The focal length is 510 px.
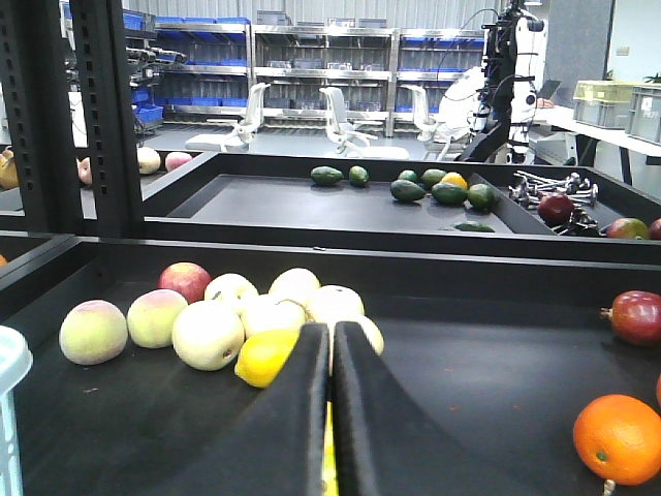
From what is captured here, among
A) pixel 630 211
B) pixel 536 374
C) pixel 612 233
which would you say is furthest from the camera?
pixel 630 211

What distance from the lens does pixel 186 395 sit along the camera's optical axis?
587 millimetres

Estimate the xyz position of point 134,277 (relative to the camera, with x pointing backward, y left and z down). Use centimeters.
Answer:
(-87.1, 32.5, 7.9)

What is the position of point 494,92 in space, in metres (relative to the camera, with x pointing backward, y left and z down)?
(-2.348, -0.764, -0.634)

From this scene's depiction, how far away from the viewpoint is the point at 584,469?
1.611 feet

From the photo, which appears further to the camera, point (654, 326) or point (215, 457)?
point (654, 326)

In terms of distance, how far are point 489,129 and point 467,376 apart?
2.145 m

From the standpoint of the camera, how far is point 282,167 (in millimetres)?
1640

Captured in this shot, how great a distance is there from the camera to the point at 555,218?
47.32 inches

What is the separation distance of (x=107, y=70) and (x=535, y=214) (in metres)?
1.028

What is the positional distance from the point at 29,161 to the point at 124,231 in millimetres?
189

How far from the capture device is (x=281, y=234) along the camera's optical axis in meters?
0.935

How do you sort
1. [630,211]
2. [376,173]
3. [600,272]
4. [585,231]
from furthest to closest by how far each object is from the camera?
[376,173] → [630,211] → [585,231] → [600,272]

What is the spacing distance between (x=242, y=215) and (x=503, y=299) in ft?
2.140

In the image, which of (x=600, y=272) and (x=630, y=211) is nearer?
(x=600, y=272)

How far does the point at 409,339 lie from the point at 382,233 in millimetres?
257

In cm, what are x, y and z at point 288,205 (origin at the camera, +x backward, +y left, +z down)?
(-133.9, 10.1, -6.8)

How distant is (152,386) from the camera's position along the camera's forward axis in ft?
1.966

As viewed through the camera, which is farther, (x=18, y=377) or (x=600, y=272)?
(x=600, y=272)

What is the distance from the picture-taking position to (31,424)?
53.3 cm

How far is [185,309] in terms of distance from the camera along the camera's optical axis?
63.3 cm

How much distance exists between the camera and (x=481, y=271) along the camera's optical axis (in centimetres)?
82.4

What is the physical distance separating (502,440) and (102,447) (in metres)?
0.399
